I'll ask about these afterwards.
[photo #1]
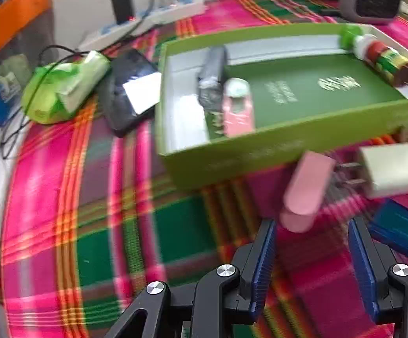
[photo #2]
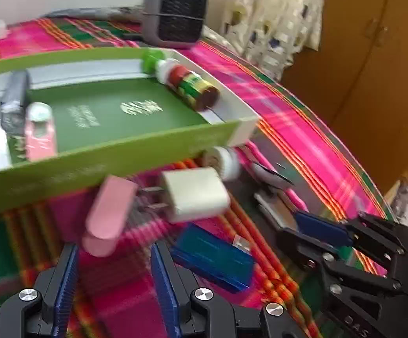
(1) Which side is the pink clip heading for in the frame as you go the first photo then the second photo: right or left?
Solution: Left.
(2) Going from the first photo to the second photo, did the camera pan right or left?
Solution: Right.
